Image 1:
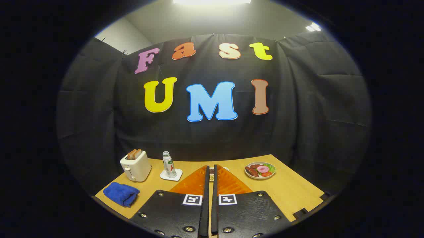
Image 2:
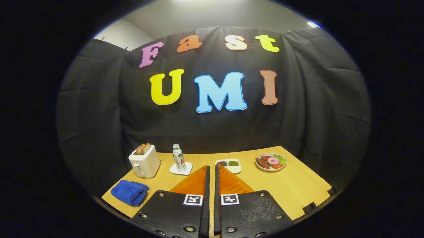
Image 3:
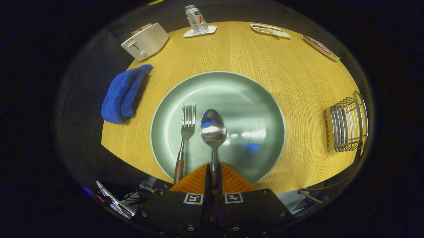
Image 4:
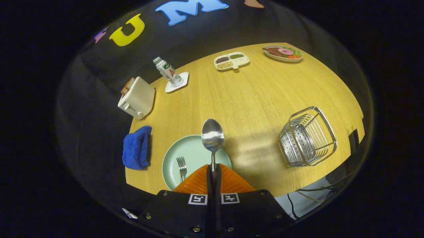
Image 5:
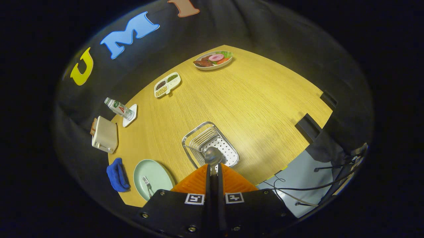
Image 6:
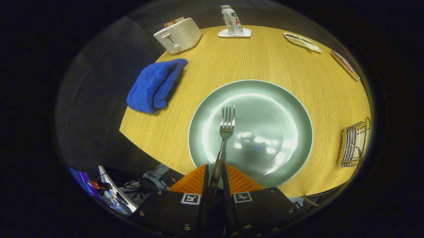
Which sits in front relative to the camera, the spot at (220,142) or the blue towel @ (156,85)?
Looks like the spot at (220,142).
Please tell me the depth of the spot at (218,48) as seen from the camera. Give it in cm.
Close to 28.0 cm.
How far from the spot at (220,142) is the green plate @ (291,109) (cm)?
Roughly 13.7 cm.
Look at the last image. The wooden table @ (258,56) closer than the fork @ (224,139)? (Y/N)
N
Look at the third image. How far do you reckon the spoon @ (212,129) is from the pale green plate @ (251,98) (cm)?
Just about 7.8 cm.
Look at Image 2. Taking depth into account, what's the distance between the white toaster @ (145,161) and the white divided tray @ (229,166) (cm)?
It comes to 48.9 cm.
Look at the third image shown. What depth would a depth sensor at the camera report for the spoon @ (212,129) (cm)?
The camera is 15.0 cm from the spoon @ (212,129).
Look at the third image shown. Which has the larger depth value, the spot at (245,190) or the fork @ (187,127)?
The fork @ (187,127).
